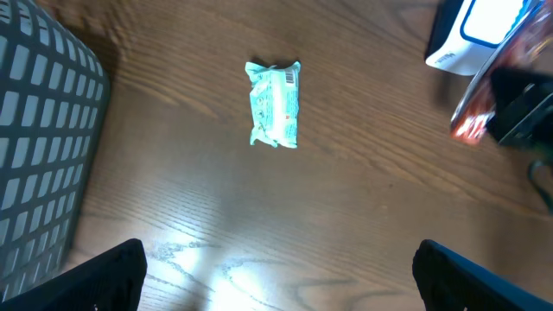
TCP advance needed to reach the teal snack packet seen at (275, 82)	318 millimetres
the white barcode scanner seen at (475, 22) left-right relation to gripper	right
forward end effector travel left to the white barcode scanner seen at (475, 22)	341 millimetres
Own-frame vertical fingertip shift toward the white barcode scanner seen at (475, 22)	up
